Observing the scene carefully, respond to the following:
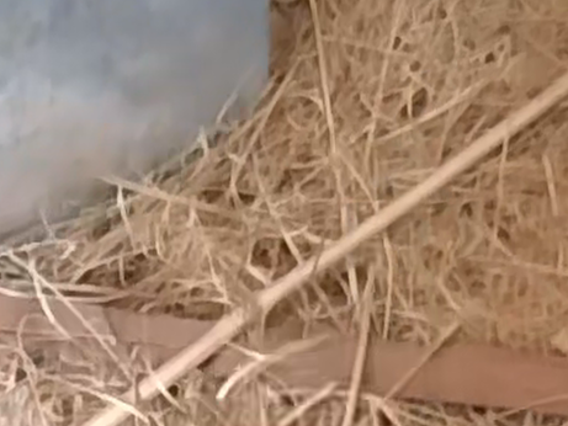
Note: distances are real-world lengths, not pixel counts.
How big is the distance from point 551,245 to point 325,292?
212 millimetres

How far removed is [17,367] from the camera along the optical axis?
0.83m

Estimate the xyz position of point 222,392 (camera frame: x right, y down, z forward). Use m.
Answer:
(-0.049, 0.144, 0.808)

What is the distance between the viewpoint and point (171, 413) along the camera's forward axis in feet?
2.66

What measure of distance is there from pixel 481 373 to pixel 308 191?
0.23 metres

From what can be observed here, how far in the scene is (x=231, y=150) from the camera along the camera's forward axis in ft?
3.03

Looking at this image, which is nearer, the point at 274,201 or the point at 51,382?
the point at 51,382

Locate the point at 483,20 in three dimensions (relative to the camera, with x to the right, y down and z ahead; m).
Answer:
(0.204, -0.197, 0.998)

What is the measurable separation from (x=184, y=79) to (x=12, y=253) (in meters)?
0.21

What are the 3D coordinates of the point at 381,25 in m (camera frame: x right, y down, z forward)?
(0.099, -0.191, 0.997)

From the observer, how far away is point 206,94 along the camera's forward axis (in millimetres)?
890

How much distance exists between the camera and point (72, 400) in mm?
822

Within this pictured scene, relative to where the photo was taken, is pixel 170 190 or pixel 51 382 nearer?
pixel 51 382

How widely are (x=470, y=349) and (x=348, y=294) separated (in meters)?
0.12

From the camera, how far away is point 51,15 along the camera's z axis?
28.90 inches

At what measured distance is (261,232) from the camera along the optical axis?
90.6cm

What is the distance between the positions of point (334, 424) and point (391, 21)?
41.5 centimetres

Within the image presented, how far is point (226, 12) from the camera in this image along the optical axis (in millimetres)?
827

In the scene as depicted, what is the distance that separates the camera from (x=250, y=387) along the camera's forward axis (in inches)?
32.25

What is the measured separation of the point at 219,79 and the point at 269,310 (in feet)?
0.69
